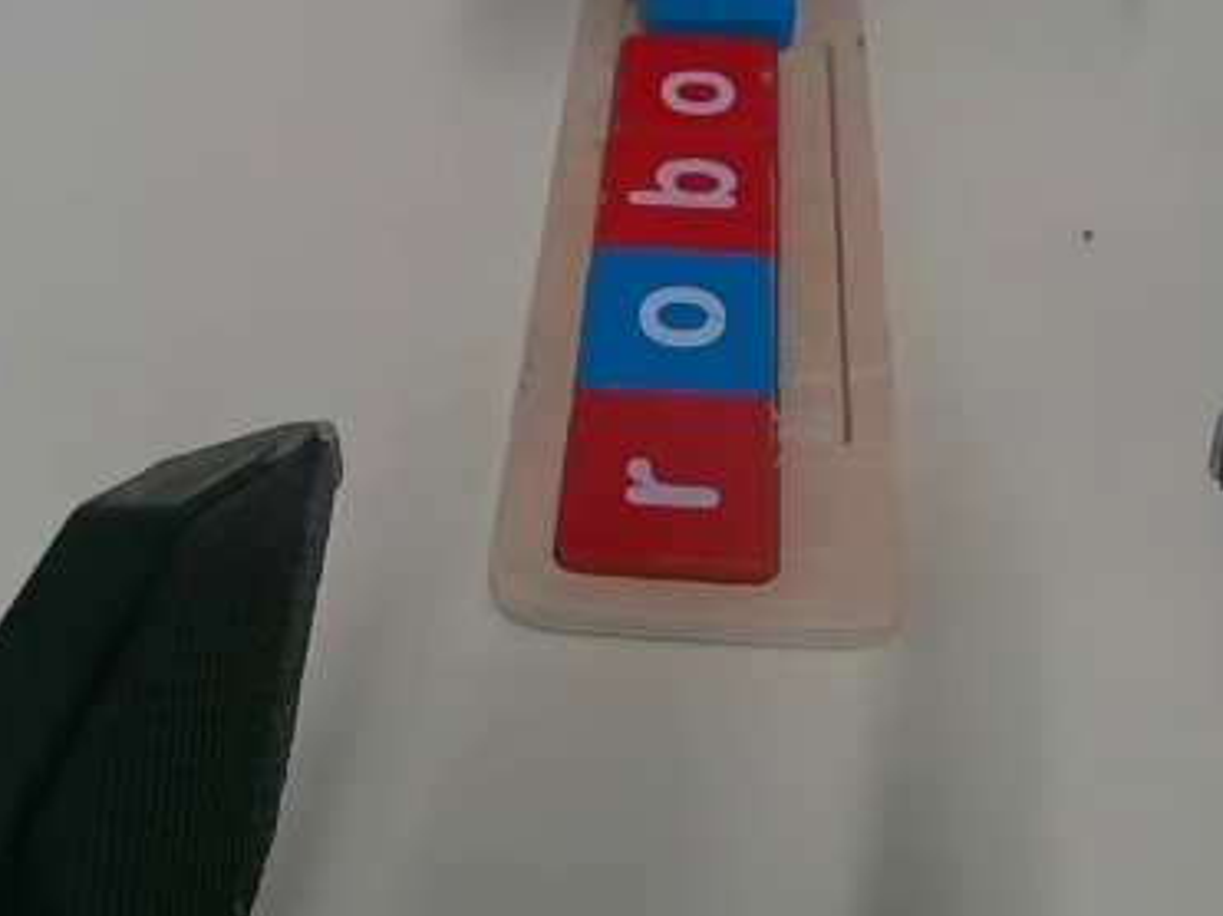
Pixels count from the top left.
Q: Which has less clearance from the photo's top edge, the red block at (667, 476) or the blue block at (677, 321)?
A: the blue block
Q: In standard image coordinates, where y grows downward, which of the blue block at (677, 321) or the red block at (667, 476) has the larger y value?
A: the red block
